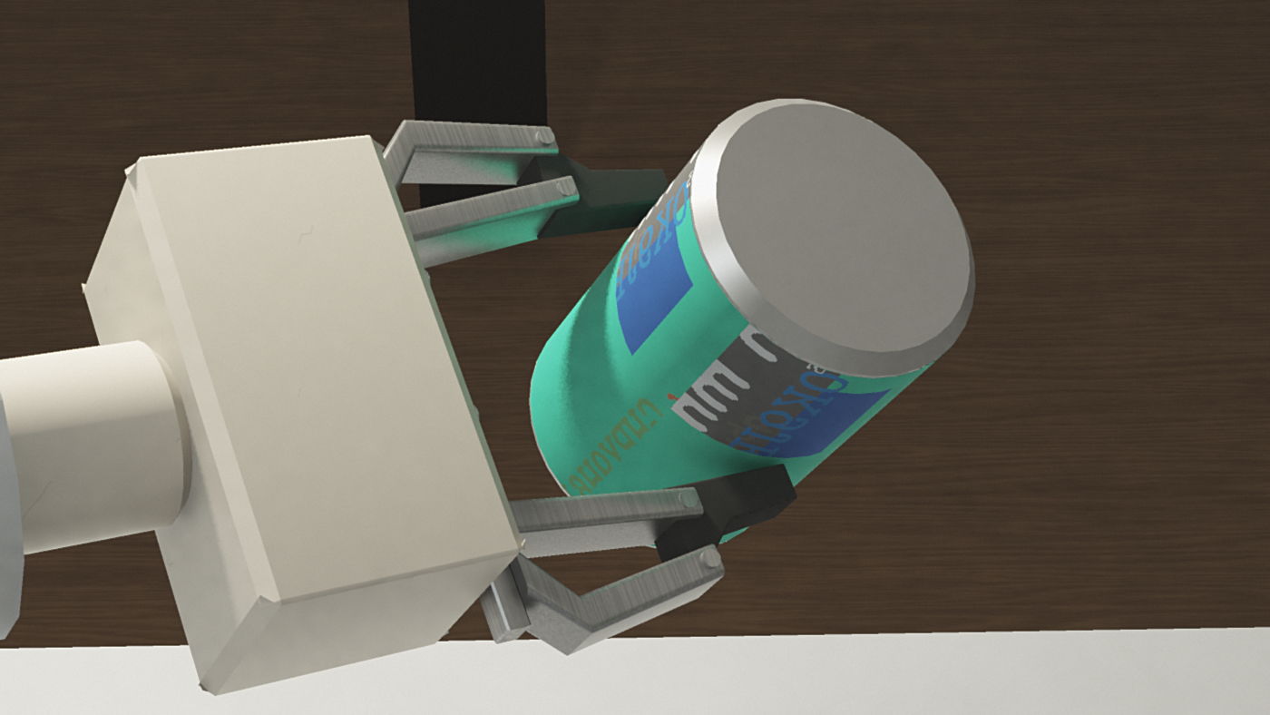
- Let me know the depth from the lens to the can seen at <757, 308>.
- I'd estimate 1.5 feet.
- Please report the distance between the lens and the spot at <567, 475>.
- The spot at <567, 475> sits about 1.7 feet away.
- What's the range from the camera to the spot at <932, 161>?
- I'd say 8.0 feet.
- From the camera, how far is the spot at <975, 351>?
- About 6.9 feet from the camera.
